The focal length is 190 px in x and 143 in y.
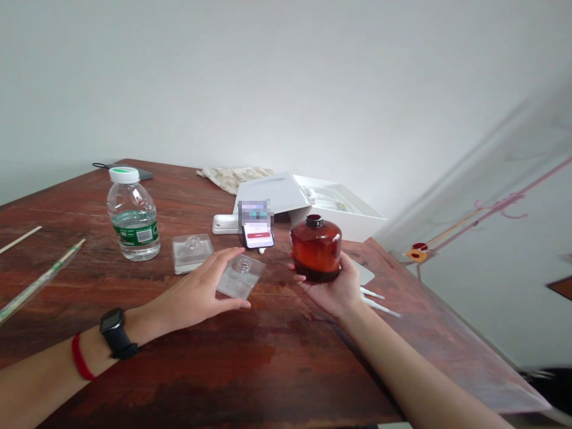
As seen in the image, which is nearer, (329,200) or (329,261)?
(329,261)

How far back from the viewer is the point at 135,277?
10.80 inches

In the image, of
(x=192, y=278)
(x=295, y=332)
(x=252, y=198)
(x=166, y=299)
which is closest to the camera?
(x=166, y=299)

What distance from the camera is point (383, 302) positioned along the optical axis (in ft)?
1.36

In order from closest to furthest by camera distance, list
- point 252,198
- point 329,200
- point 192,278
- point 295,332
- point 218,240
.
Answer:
point 192,278 < point 295,332 < point 218,240 < point 252,198 < point 329,200

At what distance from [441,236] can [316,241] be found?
4.185 ft

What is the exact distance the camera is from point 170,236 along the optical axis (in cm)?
38.1

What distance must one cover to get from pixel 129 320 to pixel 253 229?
0.946 feet

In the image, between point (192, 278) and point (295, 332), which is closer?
point (192, 278)

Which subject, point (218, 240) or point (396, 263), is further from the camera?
point (396, 263)

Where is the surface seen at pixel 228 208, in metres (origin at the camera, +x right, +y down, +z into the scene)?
(-0.188, -0.028, 0.586)

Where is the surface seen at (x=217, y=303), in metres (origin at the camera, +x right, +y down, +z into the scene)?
(-0.094, 0.163, 0.243)

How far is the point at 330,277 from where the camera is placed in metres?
0.32

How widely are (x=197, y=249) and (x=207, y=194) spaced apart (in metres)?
0.37

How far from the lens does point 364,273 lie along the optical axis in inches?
17.54

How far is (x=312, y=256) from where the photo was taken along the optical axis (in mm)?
291

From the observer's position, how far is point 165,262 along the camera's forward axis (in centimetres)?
32.0

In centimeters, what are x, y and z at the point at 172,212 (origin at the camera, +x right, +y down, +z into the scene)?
(-31.5, -0.7, 46.9)

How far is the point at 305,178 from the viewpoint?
2.466 feet

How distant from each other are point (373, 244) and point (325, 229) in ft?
1.36

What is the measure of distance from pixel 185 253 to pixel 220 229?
132 millimetres

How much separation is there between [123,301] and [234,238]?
25.2 centimetres

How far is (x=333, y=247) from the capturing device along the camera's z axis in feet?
0.93
